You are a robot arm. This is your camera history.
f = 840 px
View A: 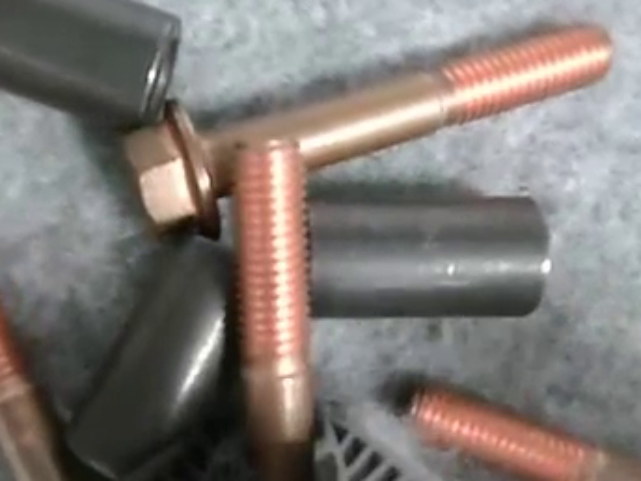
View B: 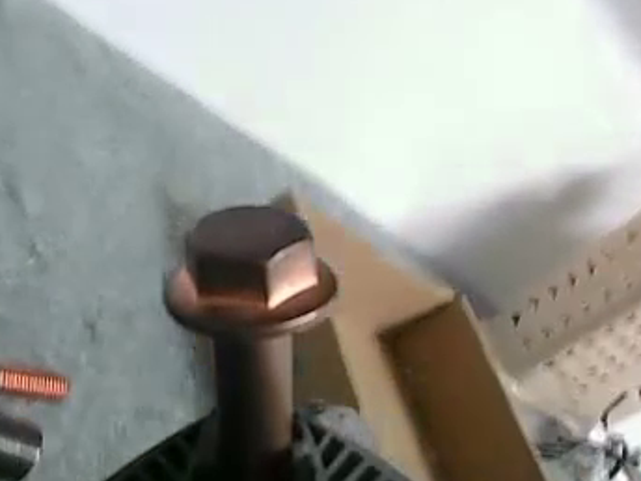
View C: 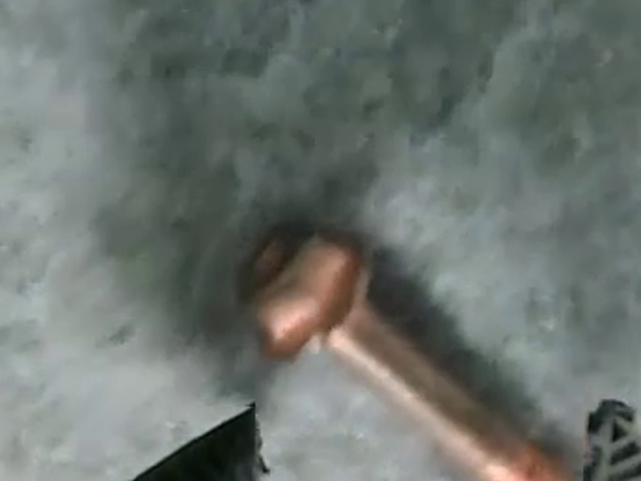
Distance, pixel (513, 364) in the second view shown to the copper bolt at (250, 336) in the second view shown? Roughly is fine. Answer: 0.58 meters
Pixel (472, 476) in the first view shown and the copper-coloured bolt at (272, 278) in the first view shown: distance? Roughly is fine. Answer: 0.05 meters
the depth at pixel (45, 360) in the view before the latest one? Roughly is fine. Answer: 0.27 meters
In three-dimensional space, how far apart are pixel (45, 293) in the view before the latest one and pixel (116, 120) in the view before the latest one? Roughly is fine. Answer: 0.14 meters
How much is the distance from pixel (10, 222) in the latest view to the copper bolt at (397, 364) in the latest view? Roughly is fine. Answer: 0.06 meters
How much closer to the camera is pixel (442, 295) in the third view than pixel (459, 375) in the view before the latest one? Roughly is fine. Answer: 0.33 meters
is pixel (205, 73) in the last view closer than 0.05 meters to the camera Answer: No
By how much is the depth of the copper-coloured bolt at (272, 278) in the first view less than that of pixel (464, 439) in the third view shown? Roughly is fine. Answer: 0.02 meters
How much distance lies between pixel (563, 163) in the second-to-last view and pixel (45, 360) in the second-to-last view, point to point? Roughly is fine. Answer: 0.47 meters
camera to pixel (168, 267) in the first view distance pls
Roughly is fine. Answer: 0.11 meters
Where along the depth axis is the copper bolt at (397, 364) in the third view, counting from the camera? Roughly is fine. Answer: 0.12 meters
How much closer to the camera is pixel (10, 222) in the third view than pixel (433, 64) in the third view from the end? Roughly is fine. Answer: 0.02 meters
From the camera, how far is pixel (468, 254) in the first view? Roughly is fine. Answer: 0.12 meters
